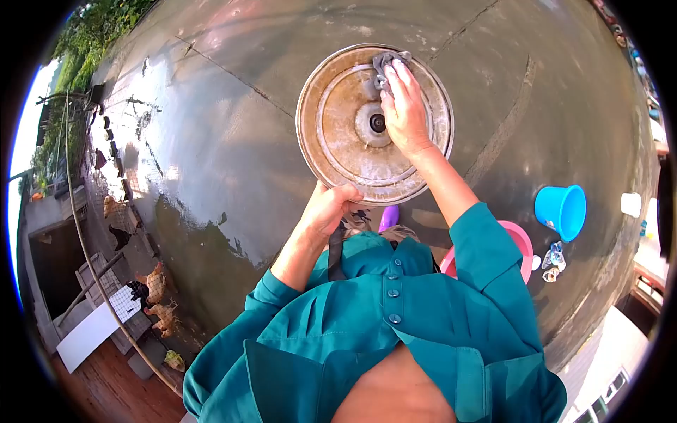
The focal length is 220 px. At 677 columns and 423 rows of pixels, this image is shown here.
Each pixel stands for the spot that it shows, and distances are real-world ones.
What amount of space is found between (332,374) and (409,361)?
0.254 feet

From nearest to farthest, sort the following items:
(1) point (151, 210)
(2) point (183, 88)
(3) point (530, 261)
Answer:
(3) point (530, 261)
(2) point (183, 88)
(1) point (151, 210)

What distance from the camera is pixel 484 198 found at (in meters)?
1.104

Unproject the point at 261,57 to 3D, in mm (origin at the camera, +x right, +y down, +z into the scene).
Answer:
(-548, -1009, 1106)

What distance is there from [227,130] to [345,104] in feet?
4.076

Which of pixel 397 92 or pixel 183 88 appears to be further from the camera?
pixel 183 88

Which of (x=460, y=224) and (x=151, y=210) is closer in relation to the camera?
(x=460, y=224)

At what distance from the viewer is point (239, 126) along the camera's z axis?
1203 millimetres

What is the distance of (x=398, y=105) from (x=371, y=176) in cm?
12.4

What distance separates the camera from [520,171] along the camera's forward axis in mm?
1017

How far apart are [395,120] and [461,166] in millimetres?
997

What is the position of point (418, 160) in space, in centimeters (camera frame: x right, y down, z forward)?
(10.7, -6.9, 29.2)

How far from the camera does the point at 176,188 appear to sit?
4.323 ft

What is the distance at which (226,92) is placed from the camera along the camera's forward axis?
3.856 ft

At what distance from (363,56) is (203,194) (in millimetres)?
1470

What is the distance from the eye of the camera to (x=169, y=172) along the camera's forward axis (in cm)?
130.8

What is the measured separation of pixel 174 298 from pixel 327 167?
2405 mm

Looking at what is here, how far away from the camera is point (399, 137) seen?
293 millimetres

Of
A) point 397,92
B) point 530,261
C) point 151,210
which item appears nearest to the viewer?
point 397,92

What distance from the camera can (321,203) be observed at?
29.4 centimetres

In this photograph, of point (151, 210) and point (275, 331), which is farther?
point (151, 210)

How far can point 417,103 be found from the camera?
0.886ft

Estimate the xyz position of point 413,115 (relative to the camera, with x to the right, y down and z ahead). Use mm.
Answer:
(96, -129, 268)
